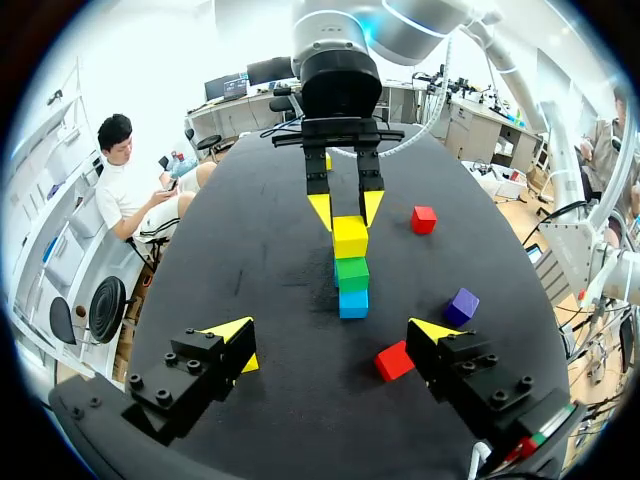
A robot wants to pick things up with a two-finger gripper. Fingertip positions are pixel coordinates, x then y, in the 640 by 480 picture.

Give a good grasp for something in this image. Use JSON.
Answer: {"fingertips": [[431, 300], [481, 318]]}

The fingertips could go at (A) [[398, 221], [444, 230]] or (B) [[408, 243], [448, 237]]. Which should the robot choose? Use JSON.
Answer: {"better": "A", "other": "misses"}

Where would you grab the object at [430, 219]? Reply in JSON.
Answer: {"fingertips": [[406, 223], [436, 225]]}

